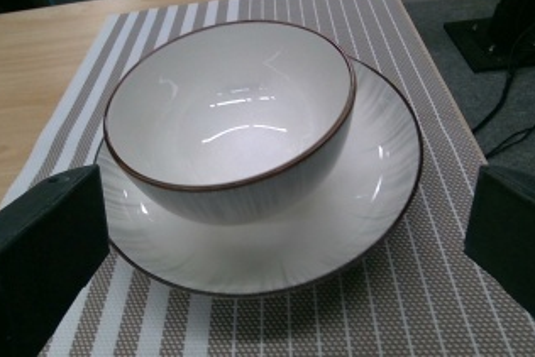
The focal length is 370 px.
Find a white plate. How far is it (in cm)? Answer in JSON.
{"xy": [266, 256], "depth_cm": 18.7}
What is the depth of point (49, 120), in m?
0.299
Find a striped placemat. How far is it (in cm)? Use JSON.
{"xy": [413, 303], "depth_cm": 16.8}
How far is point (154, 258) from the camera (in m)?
0.180
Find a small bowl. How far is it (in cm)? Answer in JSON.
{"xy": [254, 73], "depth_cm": 21.4}
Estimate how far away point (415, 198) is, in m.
0.203
